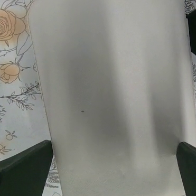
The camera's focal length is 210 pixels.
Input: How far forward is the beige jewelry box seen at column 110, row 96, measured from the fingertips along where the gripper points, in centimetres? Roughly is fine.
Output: About 2 centimetres.
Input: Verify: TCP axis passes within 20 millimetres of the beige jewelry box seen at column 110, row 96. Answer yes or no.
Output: no
